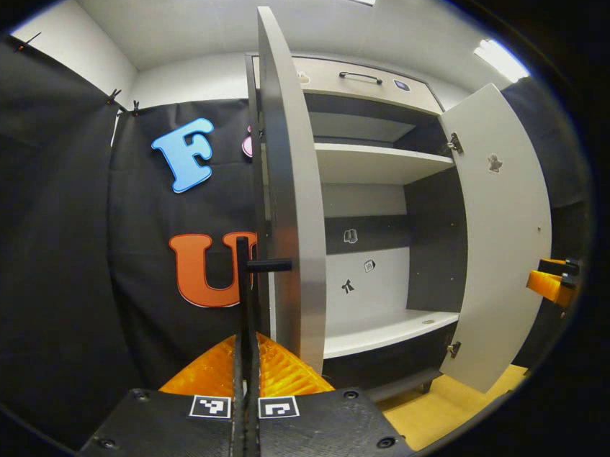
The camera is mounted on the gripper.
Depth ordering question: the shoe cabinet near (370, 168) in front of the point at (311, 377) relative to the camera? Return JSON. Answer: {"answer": false}
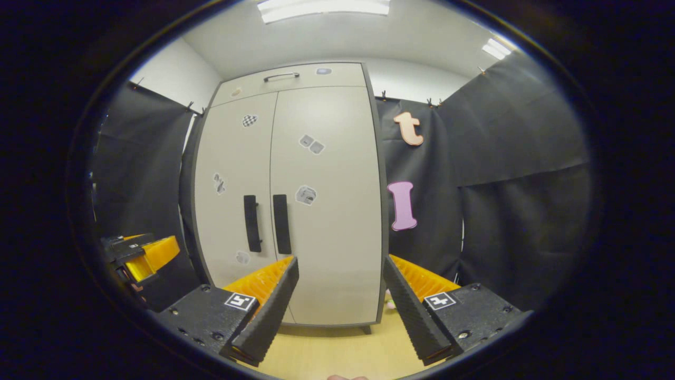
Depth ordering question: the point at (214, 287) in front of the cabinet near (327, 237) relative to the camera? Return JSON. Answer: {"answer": true}
